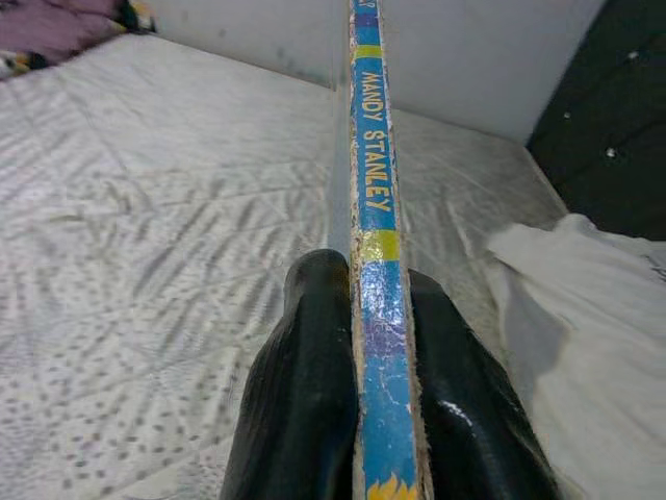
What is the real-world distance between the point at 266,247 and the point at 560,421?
0.45 meters

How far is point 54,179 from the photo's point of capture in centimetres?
66.3

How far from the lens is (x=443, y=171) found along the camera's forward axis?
1065 mm

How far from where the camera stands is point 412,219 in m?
0.84

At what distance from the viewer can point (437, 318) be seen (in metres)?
0.07

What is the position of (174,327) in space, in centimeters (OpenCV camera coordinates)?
(-19.1, 9.6, 50.0)

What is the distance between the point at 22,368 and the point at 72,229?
22.9 centimetres

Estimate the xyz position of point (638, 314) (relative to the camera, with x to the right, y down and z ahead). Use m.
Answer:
(0.349, 0.078, 0.483)

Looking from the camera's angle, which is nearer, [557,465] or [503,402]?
[503,402]

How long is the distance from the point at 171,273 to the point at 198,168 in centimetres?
29.2

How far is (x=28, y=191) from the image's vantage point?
0.63 metres

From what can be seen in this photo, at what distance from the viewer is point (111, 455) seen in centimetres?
37.8

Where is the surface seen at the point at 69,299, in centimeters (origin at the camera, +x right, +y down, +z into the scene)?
(-31.3, 6.2, 49.5)

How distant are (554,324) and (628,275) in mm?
129

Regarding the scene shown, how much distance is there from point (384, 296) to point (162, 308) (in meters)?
0.51

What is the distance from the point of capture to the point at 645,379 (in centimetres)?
41.7

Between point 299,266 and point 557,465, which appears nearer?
point 299,266

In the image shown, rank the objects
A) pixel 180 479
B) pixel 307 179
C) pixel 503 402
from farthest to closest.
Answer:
1. pixel 307 179
2. pixel 180 479
3. pixel 503 402

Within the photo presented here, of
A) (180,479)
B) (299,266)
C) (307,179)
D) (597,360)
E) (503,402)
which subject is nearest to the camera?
(503,402)

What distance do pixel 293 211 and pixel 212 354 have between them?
334 mm

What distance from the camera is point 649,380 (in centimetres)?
41.5

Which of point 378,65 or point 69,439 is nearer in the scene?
point 378,65

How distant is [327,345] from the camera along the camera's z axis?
0.06m
